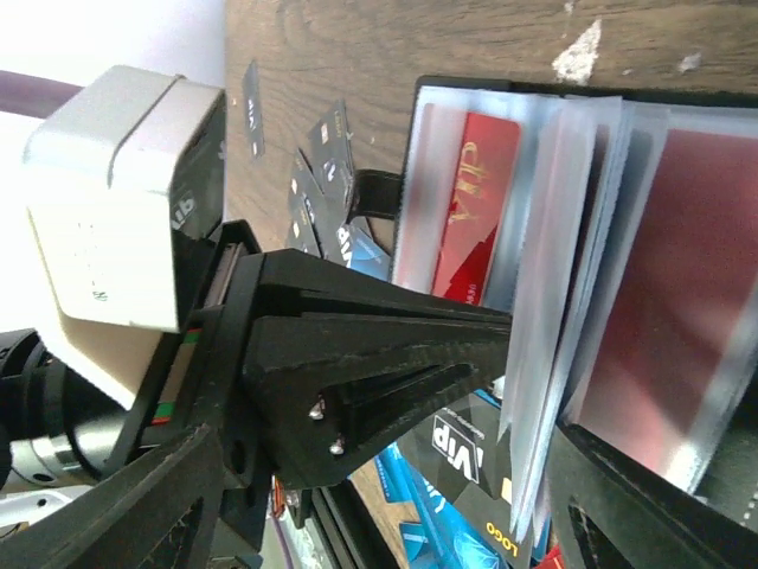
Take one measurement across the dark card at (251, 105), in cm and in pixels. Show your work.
Real size: about 8.6 cm
Edges: (249, 66), (256, 158)
Size in pixels = sqrt((256 - 249)^2 + (158 - 66)^2) = 92 px
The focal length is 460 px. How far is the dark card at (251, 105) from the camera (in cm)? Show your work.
Distance from the camera = focal length * real size / size in pixels = 460 * 8.6 / 92 = 43.0 cm
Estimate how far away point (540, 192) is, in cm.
12.4
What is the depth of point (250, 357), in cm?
11.6
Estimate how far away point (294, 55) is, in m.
0.323
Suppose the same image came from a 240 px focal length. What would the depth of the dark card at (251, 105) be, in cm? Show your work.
Distance from the camera = focal length * real size / size in pixels = 240 * 8.6 / 92 = 22.4 cm
